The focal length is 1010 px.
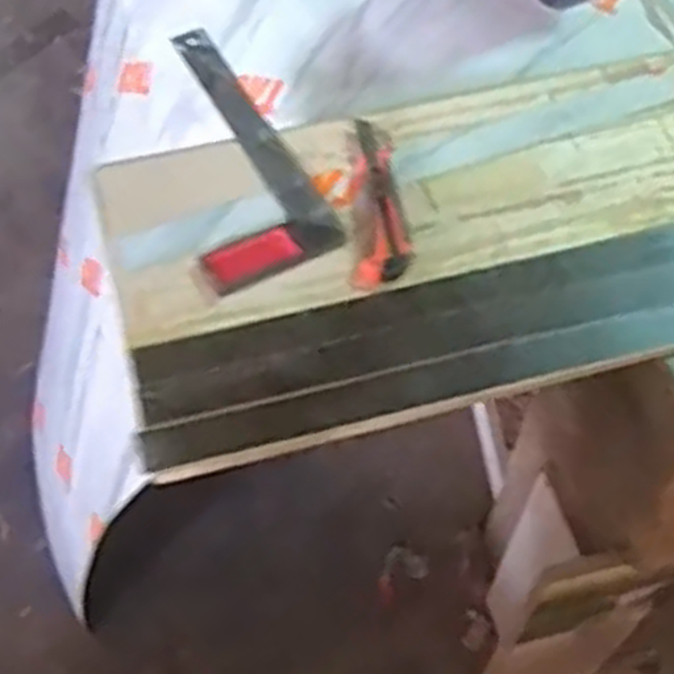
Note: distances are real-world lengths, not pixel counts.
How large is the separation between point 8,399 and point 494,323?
3.963ft

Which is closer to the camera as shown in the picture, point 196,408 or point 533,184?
point 196,408

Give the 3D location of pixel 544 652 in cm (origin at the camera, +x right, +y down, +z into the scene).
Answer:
(28.4, 43.2, 140.2)

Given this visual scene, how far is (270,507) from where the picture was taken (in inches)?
63.50

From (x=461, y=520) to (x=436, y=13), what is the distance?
0.817 m

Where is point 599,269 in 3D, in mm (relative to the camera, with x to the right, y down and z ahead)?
(223, -58, 862)

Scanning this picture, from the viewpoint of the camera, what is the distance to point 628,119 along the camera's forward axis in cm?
96.6

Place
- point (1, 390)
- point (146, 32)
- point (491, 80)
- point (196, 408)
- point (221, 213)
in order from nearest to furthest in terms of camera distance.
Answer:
point (196, 408) < point (221, 213) < point (491, 80) < point (146, 32) < point (1, 390)

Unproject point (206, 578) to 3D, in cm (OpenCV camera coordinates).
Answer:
(-20.5, 37.7, 159.2)

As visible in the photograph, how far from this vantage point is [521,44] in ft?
3.366

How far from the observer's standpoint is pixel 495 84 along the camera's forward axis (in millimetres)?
983

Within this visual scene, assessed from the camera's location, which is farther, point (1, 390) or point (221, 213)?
point (1, 390)

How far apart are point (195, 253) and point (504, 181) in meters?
0.285

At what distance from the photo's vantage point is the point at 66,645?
1566 mm

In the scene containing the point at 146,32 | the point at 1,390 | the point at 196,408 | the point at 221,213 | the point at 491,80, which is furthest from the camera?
the point at 1,390

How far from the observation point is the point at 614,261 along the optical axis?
0.866 metres

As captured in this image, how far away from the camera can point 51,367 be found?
1.727 meters

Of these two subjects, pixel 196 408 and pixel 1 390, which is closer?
pixel 196 408

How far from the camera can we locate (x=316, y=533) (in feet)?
5.297

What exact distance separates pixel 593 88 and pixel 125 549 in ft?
3.325

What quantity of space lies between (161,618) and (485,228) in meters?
0.947

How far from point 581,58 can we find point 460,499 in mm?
798

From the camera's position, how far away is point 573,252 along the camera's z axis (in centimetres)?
87.7
